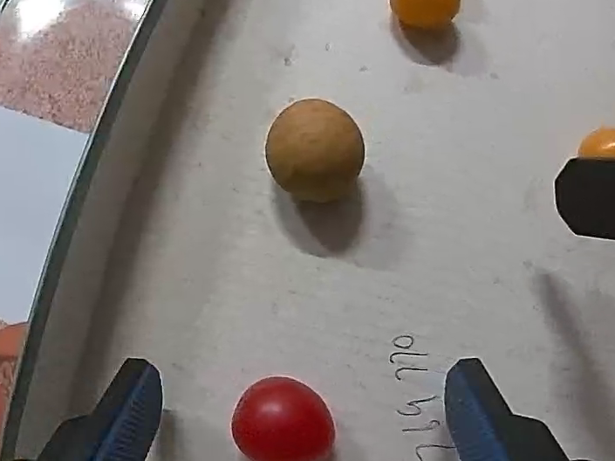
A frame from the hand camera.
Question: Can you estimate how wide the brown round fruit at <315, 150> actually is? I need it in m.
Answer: 0.024 metres

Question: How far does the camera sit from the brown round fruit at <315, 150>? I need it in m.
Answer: 0.127 metres

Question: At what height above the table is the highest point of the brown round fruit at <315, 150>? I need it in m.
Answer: 0.026 metres

